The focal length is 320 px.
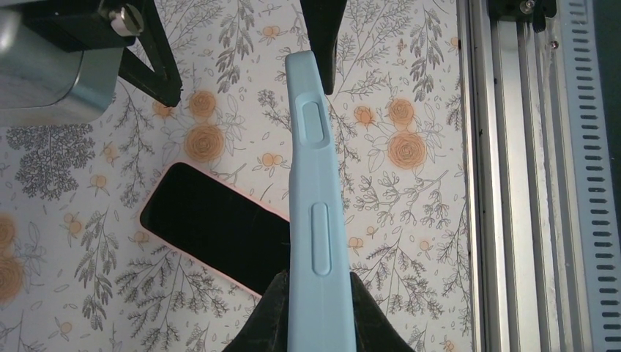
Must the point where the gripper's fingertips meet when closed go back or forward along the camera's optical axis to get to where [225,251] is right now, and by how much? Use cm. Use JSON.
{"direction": "forward", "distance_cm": 19.1}

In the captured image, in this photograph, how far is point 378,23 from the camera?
342 millimetres

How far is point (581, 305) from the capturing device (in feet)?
0.997

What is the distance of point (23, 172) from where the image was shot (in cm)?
29.9

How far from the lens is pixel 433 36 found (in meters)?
0.343

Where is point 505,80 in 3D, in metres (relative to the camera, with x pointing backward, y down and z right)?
(-0.338, -0.102, 0.209)

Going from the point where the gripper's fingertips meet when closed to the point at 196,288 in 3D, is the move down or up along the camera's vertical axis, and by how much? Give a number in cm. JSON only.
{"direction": "down", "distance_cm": 7.0}

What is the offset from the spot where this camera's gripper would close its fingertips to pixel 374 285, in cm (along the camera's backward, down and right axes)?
(-20.6, 7.1, 5.8)

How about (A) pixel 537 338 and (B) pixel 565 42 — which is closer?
(A) pixel 537 338

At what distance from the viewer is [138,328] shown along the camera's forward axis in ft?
0.933

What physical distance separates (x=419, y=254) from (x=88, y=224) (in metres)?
0.317

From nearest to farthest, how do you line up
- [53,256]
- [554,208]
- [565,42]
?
[53,256] < [554,208] < [565,42]

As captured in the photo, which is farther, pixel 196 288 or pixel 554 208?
pixel 554 208

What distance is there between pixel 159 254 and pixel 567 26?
1.617 ft

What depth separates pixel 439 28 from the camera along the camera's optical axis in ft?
1.132

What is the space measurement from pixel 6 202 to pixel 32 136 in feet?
0.213

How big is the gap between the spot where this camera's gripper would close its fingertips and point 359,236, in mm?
218

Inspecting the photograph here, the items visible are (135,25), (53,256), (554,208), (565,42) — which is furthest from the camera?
(565,42)

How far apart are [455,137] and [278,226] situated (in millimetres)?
202

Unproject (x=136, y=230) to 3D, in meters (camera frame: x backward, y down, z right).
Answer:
(-0.297, 0.052, -0.165)

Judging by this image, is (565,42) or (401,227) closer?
(401,227)

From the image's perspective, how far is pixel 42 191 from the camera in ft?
0.977

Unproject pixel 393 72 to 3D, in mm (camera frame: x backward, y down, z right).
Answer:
(-335, -109, 87)

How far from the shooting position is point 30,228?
0.292 meters

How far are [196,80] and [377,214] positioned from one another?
227 millimetres

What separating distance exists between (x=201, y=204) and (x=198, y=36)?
0.578ft

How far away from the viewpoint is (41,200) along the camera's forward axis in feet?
0.973
